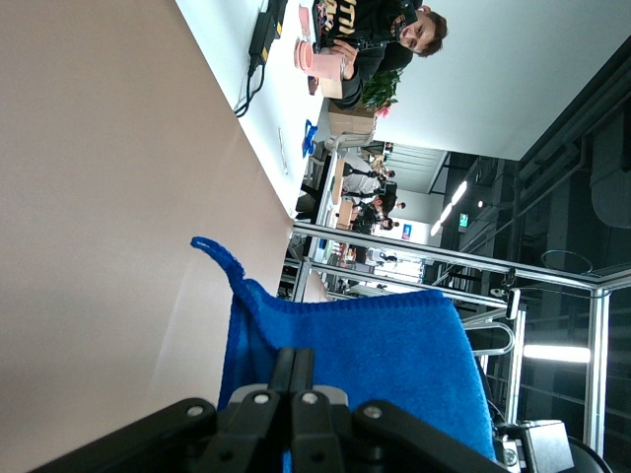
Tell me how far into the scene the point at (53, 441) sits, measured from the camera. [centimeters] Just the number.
47.4
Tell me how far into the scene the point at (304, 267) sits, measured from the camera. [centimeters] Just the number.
201.7
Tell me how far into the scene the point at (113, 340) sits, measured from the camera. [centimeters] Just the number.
55.4
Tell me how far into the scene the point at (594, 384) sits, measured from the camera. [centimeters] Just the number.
123.6
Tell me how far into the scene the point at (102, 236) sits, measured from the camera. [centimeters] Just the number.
48.9
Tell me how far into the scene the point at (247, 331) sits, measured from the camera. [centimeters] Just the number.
17.0
